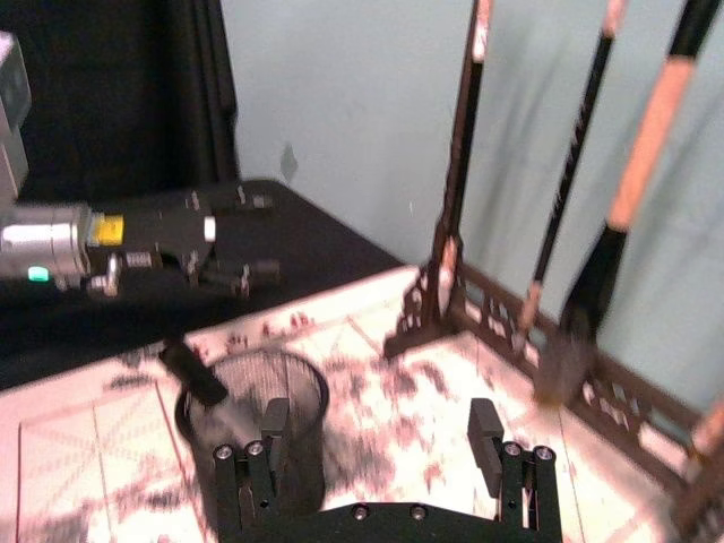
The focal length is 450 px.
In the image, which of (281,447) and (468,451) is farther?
(468,451)

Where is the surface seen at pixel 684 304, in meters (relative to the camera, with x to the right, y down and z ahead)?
(0.252, 0.025, 0.345)

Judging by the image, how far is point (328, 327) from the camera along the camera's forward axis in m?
0.481

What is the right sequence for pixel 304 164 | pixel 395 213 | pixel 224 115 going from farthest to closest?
pixel 224 115
pixel 304 164
pixel 395 213

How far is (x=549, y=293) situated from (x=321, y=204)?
1.464 feet

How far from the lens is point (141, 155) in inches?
37.82

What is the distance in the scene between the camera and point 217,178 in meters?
1.017

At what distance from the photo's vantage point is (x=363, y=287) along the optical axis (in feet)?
1.800

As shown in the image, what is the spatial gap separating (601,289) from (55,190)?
99.7 centimetres

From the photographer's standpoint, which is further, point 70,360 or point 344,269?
point 344,269

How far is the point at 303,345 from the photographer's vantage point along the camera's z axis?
1.489 ft

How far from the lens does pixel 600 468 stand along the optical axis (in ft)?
1.121

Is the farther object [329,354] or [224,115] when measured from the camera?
[224,115]

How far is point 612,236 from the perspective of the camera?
0.249 metres

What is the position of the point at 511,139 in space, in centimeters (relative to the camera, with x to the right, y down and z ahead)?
(14.8, -13.2, 43.9)

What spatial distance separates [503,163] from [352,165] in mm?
274

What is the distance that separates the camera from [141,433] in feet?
1.139

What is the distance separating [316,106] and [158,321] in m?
0.425

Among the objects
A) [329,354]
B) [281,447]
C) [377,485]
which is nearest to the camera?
[281,447]

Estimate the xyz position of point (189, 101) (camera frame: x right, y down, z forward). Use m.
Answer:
(-0.361, -0.357, 0.918)

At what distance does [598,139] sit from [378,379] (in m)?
0.285

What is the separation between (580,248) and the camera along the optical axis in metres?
0.402

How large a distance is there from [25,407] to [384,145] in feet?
1.568
